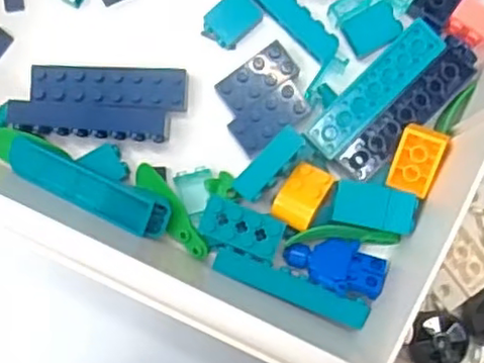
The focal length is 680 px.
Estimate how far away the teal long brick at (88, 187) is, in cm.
27.2
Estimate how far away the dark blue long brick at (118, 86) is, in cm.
27.9
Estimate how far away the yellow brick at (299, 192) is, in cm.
26.7
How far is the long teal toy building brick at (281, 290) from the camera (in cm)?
27.0
